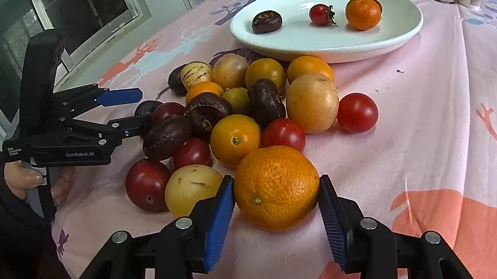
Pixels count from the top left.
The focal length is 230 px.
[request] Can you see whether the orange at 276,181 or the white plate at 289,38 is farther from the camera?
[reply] The white plate
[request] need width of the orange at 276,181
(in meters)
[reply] 0.042 m
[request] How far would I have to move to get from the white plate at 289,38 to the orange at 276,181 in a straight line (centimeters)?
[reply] 21.8 cm
